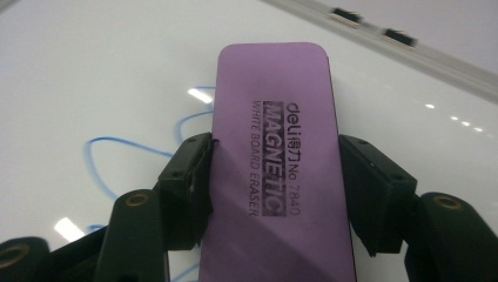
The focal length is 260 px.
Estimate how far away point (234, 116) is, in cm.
9.1
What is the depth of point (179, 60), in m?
0.153
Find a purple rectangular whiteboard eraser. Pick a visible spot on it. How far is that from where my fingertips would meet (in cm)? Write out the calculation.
Where the fingertips would meet: pixel (268, 155), depth ≈ 11.2 cm
Purple rectangular whiteboard eraser: pixel (277, 239), depth ≈ 7.6 cm
Ahead = object depth - fingertip depth = 7.6 - 11.2 = -3.6 cm
Right of the fingertips ≈ 0.0 cm
Down from the fingertips ≈ 2.3 cm
Total distance = sqrt(ahead^2 + right^2 + down^2) = sqrt((-3.6)^2 + 0.0^2 + 2.3^2) = 4.3 cm
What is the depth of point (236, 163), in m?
0.085
